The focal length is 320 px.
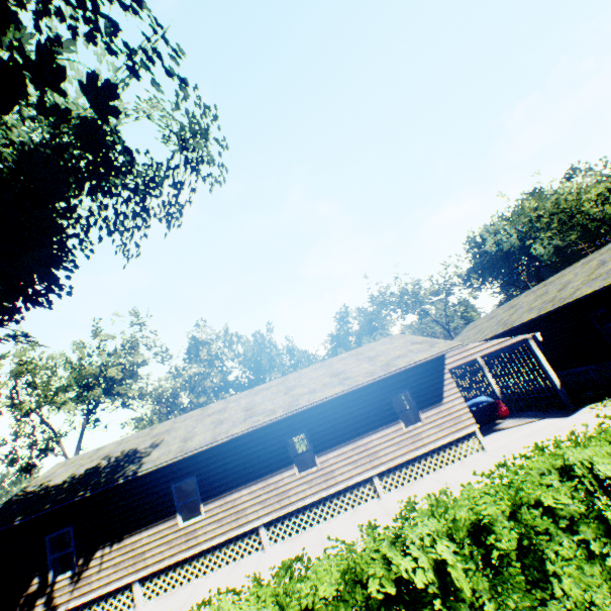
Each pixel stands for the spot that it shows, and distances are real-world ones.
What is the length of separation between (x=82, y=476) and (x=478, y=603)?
1626 centimetres

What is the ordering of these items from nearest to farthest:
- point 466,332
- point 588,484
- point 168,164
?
point 588,484, point 168,164, point 466,332

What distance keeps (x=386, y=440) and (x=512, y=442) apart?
17.4 feet

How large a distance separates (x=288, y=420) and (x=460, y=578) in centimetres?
1088

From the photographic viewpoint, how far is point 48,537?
12688 millimetres

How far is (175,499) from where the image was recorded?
13.3m

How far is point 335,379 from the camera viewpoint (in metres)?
15.6

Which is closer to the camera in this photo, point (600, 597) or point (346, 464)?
point (600, 597)

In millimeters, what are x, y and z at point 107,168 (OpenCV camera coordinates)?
(-6987, -4830, 11164)

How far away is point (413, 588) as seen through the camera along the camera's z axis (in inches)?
157

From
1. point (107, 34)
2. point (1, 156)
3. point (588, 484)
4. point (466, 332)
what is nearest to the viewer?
point (107, 34)

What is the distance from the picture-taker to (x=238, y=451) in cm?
1393

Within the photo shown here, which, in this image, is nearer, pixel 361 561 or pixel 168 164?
pixel 361 561

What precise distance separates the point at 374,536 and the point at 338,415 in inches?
388

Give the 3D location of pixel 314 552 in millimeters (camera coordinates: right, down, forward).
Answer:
(293, 8223, 10895)

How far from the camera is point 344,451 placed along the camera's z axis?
46.1 feet

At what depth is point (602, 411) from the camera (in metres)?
13.5

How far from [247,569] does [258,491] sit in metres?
2.47

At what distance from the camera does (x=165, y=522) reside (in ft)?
42.6

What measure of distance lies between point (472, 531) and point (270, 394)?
13486 mm

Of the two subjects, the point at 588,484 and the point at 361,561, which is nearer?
the point at 361,561

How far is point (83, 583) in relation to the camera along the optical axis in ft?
40.2

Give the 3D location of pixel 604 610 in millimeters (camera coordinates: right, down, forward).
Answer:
(3394, 3470, 3813)
